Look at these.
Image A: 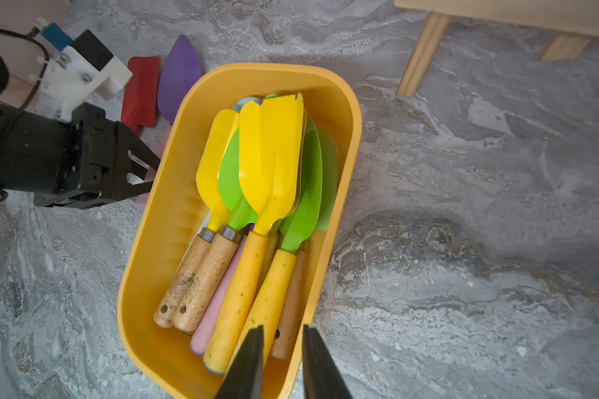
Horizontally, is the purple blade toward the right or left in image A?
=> Left
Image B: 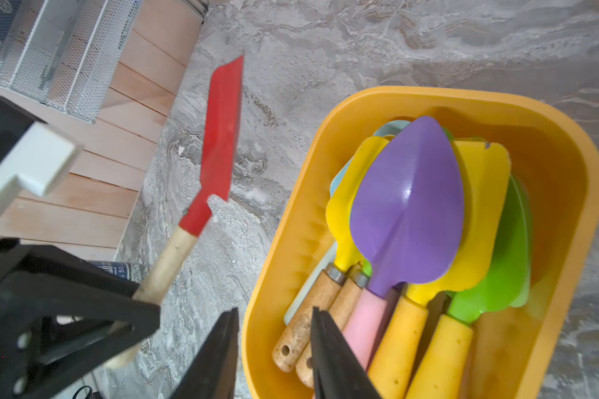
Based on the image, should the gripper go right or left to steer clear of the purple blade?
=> Left
